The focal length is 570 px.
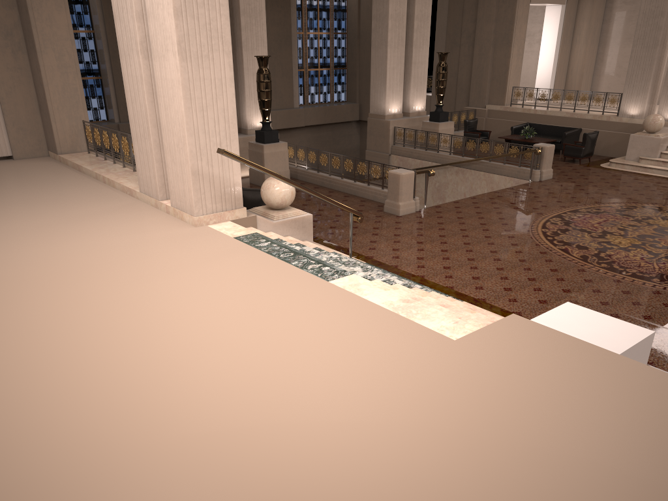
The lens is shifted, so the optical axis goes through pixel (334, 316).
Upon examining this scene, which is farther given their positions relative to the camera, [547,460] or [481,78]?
[481,78]

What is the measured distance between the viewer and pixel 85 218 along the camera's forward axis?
759cm

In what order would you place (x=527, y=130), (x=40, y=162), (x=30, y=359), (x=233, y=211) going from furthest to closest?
(x=527, y=130)
(x=40, y=162)
(x=233, y=211)
(x=30, y=359)

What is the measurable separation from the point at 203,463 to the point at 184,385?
33.2 inches

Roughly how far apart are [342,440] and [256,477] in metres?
0.56

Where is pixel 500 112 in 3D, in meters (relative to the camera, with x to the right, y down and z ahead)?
(5.57, -6.85, 19.30)

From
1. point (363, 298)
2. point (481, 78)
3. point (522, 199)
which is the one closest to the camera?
point (363, 298)

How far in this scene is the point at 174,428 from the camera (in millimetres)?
3450

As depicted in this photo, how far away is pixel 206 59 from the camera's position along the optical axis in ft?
21.6

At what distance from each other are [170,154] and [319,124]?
59.3 ft

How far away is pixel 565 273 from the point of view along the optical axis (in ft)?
27.6

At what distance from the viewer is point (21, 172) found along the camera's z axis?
10.3 metres

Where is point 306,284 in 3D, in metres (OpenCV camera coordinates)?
(-0.26, -0.31, 5.50)

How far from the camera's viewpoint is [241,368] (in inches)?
160

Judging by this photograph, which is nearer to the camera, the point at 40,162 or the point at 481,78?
the point at 40,162

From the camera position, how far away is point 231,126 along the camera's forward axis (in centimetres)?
707

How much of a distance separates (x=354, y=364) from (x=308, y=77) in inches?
860

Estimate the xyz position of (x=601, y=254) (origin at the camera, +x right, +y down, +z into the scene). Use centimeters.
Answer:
(426, -99, 917)

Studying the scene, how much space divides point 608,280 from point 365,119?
60.8ft

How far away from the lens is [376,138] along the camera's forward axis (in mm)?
17556

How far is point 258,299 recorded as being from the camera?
17.0 ft

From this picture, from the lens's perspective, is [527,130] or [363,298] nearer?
[363,298]

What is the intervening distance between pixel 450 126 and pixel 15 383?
15.2 m
